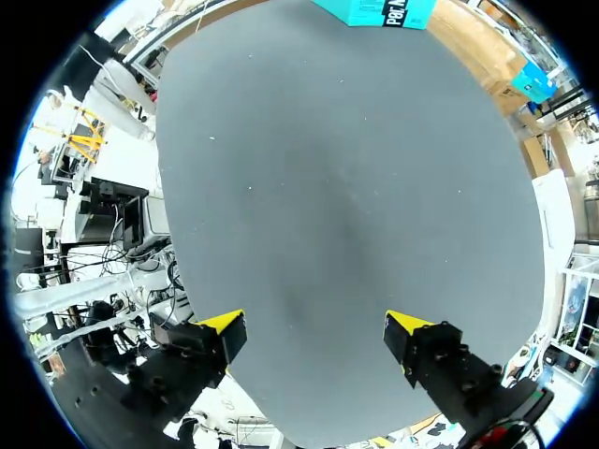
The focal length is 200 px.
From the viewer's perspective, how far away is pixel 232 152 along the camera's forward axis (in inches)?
9.51

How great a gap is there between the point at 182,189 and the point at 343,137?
24.8 centimetres

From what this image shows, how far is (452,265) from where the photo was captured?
8.76 inches

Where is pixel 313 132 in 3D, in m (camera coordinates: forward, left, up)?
(0.234, -0.002, 0.140)

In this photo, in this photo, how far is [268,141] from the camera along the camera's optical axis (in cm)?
23.8

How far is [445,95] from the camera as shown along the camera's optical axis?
0.22 m

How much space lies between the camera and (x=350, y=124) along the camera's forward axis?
0.754 feet

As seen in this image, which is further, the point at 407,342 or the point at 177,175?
the point at 177,175

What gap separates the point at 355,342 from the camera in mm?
234

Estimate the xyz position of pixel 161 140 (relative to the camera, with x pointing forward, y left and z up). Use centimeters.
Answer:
(25.3, 28.1, 18.3)

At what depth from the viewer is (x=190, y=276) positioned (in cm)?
24.9

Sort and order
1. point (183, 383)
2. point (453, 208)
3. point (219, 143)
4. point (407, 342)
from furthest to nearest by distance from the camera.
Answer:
point (219, 143)
point (453, 208)
point (407, 342)
point (183, 383)

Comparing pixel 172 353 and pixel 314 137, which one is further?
pixel 314 137

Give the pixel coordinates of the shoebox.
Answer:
(384,12)

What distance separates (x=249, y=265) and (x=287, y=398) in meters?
0.23

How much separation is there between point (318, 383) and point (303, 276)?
0.566 feet

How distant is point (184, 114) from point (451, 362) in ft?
1.44

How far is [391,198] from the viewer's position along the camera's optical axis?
22.8cm
